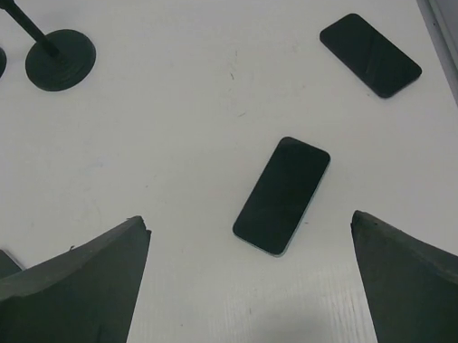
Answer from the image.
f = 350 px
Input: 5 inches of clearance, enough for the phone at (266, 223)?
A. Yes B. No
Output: A
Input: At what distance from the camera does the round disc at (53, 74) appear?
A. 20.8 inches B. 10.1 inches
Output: A
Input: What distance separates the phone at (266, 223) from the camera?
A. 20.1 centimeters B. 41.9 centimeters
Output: B
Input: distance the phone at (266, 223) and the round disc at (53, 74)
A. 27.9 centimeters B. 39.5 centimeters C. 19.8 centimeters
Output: B
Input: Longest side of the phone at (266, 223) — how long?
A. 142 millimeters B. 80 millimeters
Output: A
